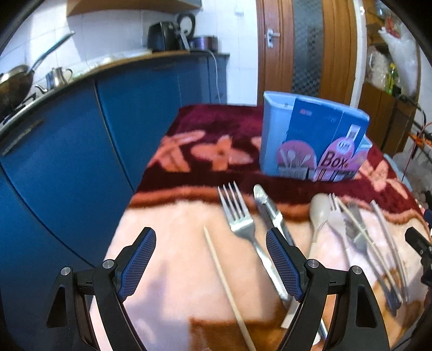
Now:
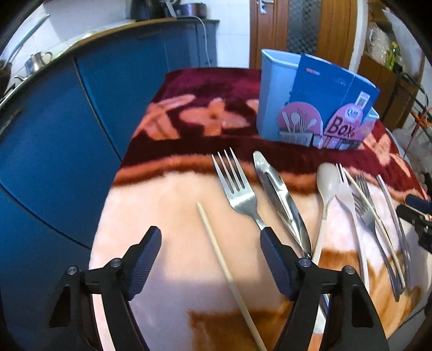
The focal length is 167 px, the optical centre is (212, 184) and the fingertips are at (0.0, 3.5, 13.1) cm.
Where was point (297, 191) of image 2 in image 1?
[291, 219]
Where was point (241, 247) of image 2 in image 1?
[240, 265]
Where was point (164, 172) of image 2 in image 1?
[176, 199]
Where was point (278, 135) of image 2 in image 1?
[277, 170]
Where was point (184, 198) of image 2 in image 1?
[192, 222]
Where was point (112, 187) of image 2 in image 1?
[127, 209]
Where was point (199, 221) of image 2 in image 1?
[204, 242]
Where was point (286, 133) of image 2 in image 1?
[284, 169]
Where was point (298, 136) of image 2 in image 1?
[295, 170]
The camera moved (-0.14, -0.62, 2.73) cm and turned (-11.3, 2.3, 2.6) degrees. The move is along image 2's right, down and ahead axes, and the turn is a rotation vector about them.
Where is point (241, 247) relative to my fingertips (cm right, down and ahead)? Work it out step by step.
Match in image 1: (240, 265)
Lens distortion: too large to triangulate
Estimated depth: about 12.9 cm
Right of the camera: about 2.4 cm
Down from the camera: about 5.1 cm
From the fingertips = (right, down, depth) - fingertips = (2.4, 5.1, 12.9) - (0.0, 3.5, 13.1) = (2.4, 1.6, -0.2) cm
If I closed now, would that point be between the fingertips? maybe
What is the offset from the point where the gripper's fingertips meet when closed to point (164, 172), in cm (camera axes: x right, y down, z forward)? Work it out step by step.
Match in image 1: (176, 199)
Lens distortion: small
Corrected for the turn = (176, 199) rotated by (11.3, -2.3, -2.6) degrees = (169, 168)
Parallax in x = 169 - 164 = 5 px, too small to triangulate
Estimated depth: about 17.6 cm
Right of the camera = (x - centre x) * depth / focal length = (164 - 212) * 17.6 / 167 = -5.1 cm
Down from the camera = (y - centre y) * depth / focal length = (172 - 184) * 17.6 / 167 = -1.3 cm
From the fingertips = (right, down, depth) - fingertips = (-5.1, -1.3, 17.6) - (0.0, 3.5, 13.1) = (-5.1, -4.8, 4.5) cm
If I closed now, would that point be between the fingertips? no
